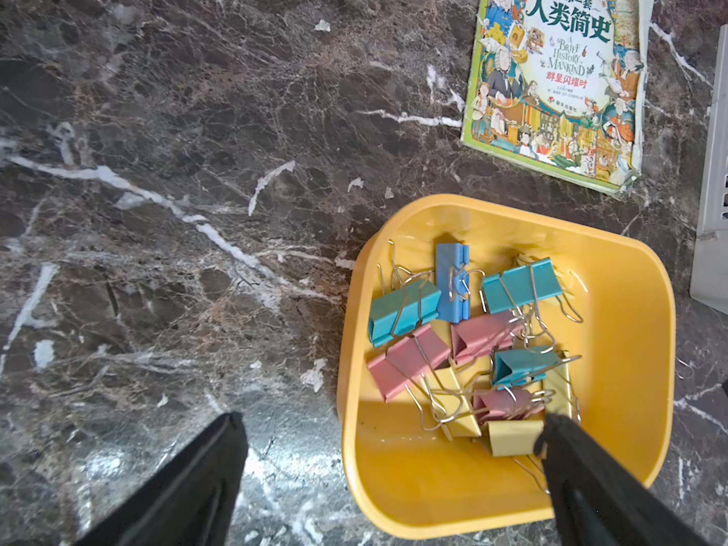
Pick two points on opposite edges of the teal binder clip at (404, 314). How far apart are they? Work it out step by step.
Real size ≈ 2.8 cm
Edges: (393, 291), (412, 330)
Apparent size = √((412 - 393)² + (330 - 291)²) = 43 px
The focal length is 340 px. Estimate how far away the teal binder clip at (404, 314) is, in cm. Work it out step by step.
Distance from the camera = focal length × real size / apparent size = 340 × 2.8 / 43 = 22.1 cm
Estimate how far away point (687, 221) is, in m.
0.374
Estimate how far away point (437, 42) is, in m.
0.265
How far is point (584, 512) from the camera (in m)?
0.081
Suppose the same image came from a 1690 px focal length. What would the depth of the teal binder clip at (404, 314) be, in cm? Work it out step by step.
Distance from the camera = focal length × real size / apparent size = 1690 × 2.8 / 43 = 110.0 cm
